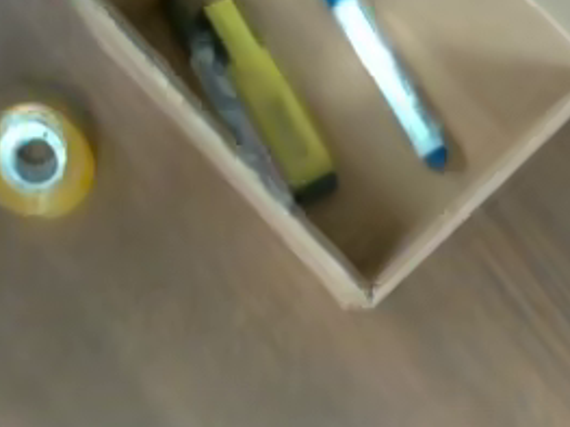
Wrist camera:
**Say the depth of the blue marker. Answer in metres.**
roughly 0.374 metres

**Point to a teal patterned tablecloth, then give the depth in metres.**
teal patterned tablecloth not visible

